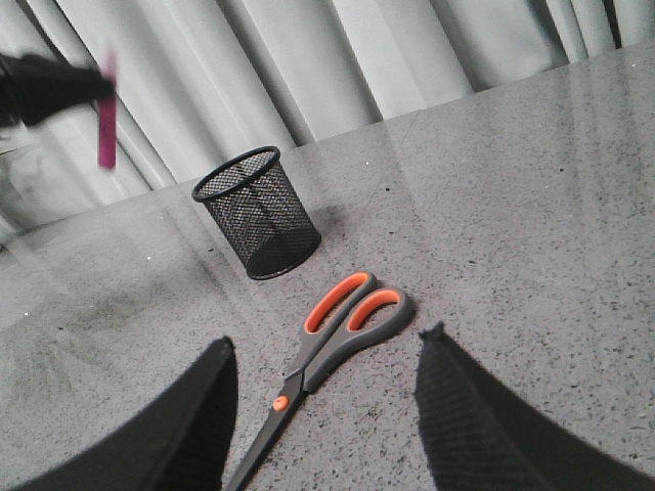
Operator: For this image, determine the depth of pixel (586, 434). (Unit: millimeters) Number only.
Robot: 218
Operator: Could you estimate how far pixel (544, 308) is from the camera in millimeters? Number only.
Robot: 289
Operator: Say the depth of pixel (23, 102). (Unit: millimeters) Number only.
Robot: 393
Operator: Tell me the distance from the viewpoint to pixel (582, 136). (Unit: millimeters) Number only.
Robot: 438
